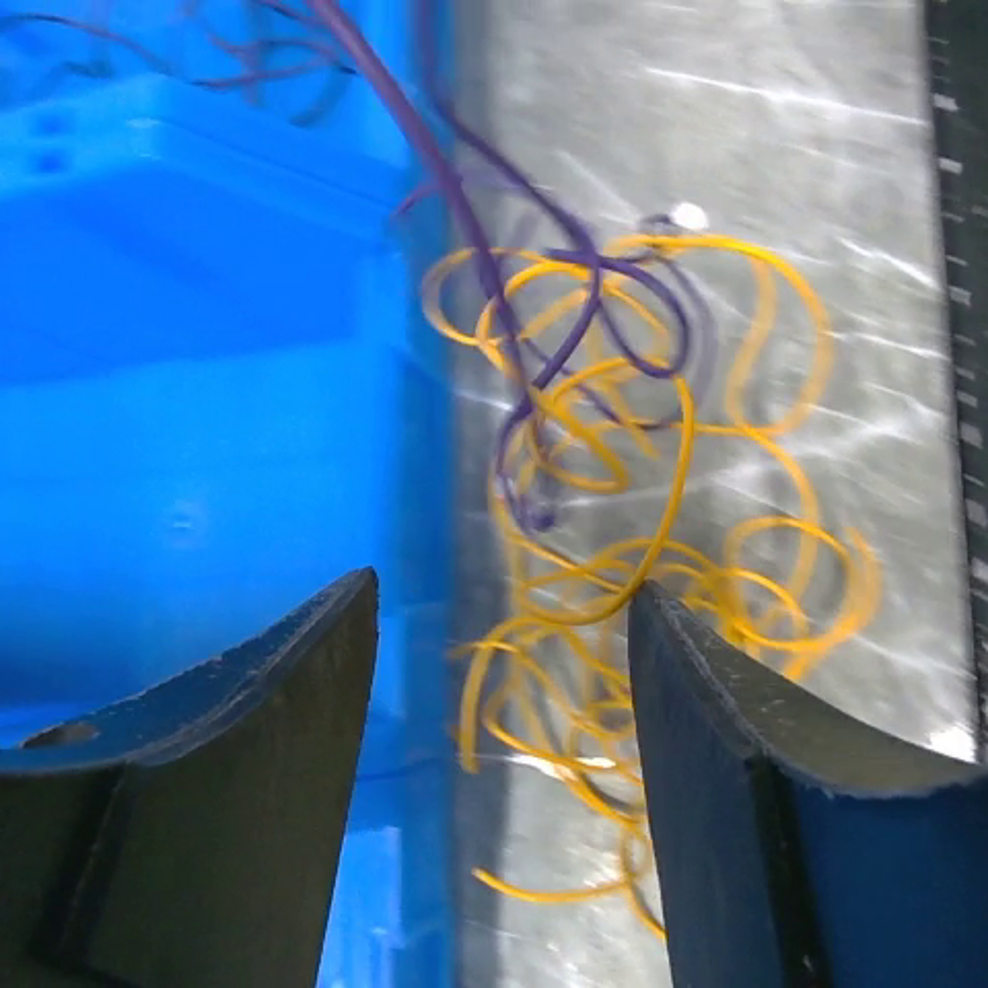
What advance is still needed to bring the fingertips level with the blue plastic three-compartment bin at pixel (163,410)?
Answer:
137mm
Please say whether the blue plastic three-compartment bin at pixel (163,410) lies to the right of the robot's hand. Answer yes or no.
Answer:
no
